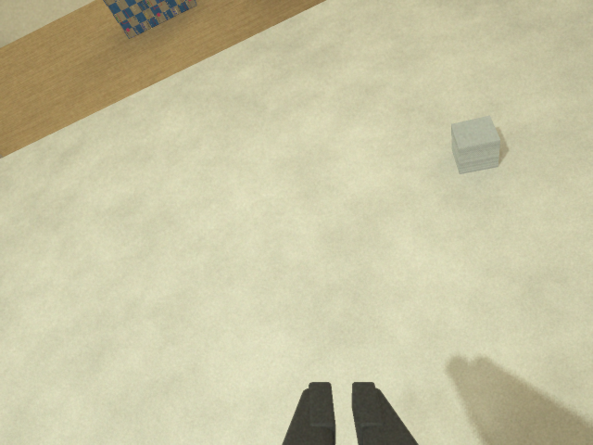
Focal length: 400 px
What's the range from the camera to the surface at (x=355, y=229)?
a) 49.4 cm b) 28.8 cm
b
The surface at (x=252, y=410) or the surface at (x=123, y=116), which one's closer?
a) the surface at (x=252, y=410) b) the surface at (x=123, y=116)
a
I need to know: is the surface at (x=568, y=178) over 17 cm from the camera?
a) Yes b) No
a
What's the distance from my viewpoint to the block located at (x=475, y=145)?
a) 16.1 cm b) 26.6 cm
b
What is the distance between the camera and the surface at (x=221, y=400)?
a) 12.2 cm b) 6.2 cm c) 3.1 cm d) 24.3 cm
d
